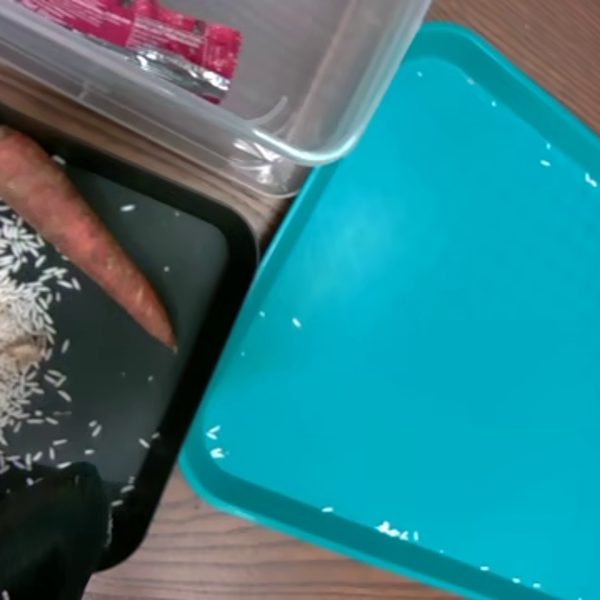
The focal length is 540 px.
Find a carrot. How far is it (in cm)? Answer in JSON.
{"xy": [25, 177], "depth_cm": 23.4}
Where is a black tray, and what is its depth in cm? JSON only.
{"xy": [185, 234], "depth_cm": 28.1}
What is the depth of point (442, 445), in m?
0.352
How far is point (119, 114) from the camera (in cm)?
26.2
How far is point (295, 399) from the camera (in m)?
0.315
